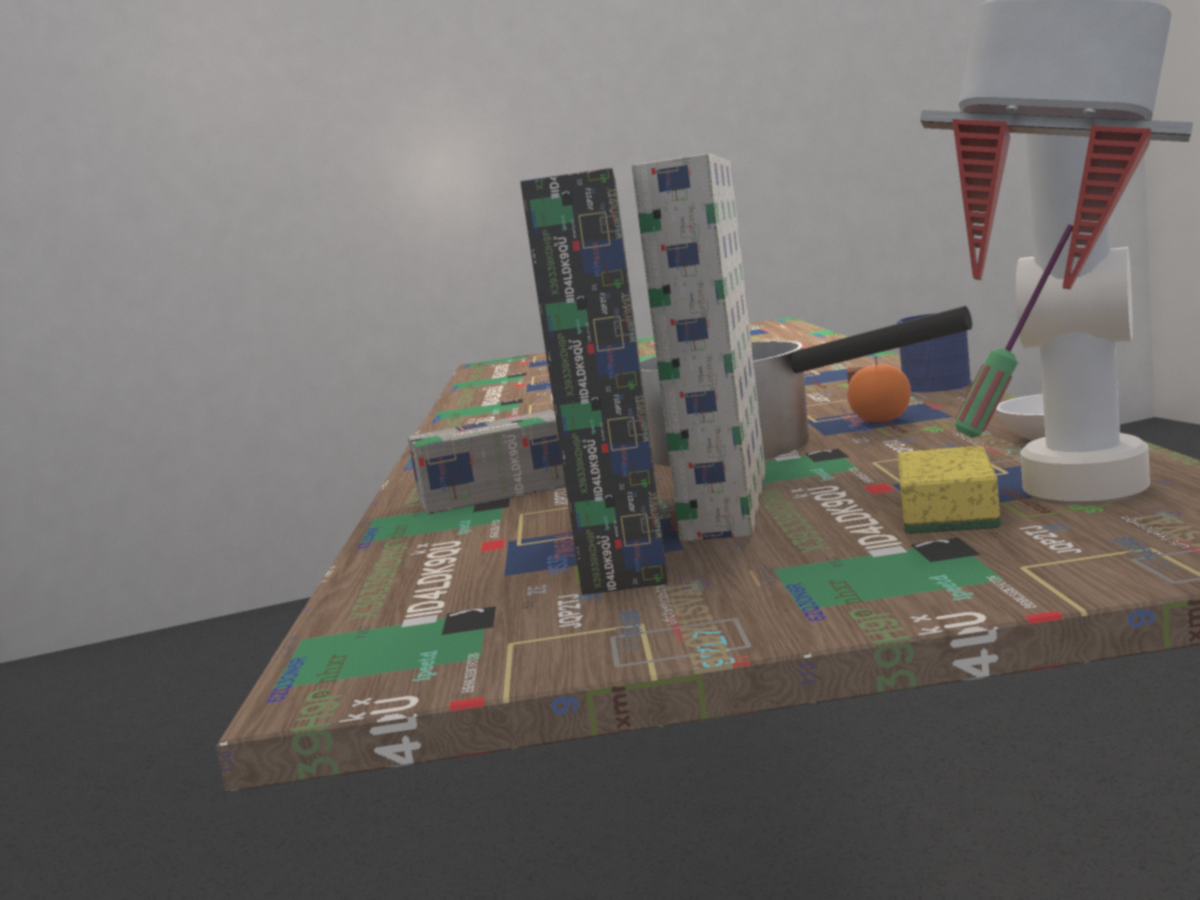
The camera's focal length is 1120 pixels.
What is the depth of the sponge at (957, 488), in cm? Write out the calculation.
True size ≈ 6.3 cm
Edges: (901, 493), (997, 486)
Size in the image = sqrt((997 - 901)^2 + (493 - 486)^2) = 96 px
Depth = focal length * true size / size in the image = 1120 * 6.3 / 96 = 73.5 cm
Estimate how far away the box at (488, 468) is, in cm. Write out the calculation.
True size ≈ 7.3 cm
Edges: (480, 423), (494, 500)
Size in the image = sqrt((494 - 480)^2 + (500 - 423)^2) = 78 px
Depth = focal length * true size / size in the image = 1120 * 7.3 / 78 = 104.8 cm
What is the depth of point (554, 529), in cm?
92.4
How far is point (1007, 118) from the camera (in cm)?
54.0
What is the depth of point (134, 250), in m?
3.65
